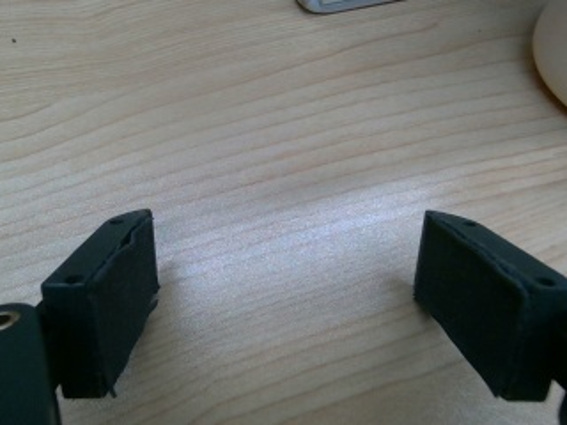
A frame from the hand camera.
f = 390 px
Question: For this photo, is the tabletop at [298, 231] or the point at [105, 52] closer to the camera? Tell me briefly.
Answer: Looks like the tabletop at [298, 231].

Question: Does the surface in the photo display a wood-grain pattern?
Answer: Yes, the surface displays a wood-grain pattern.

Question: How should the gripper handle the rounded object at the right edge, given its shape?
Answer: Grip it gently from opposite sides.

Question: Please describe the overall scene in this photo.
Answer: Two black gripper fingers extend over a pale surface with curving grain lines, and the area between them is empty. A grey object is partly visible at the top edge, and a rounded, cream-coloured object is partly visible at the upper right.

